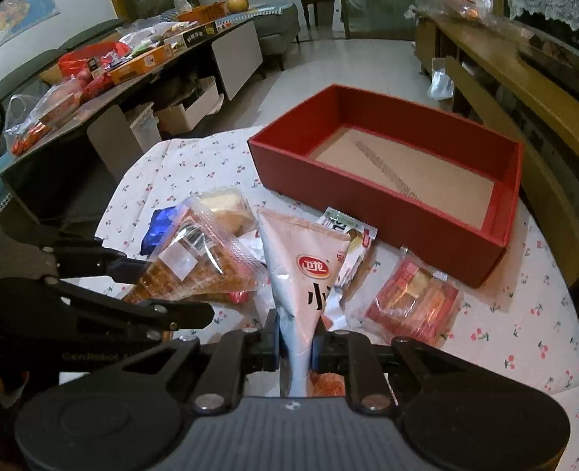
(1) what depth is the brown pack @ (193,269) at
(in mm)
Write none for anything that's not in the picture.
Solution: Approximately 179mm.
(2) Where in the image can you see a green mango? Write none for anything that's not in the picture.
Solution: none
